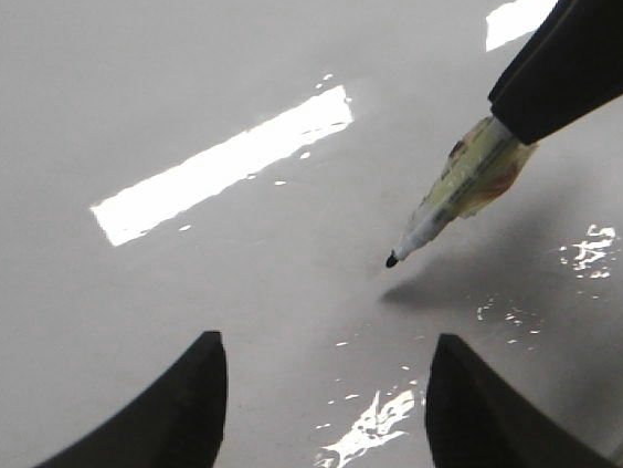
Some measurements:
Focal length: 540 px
Where in the image can you see a marker? -> (461,188)
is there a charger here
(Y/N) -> N
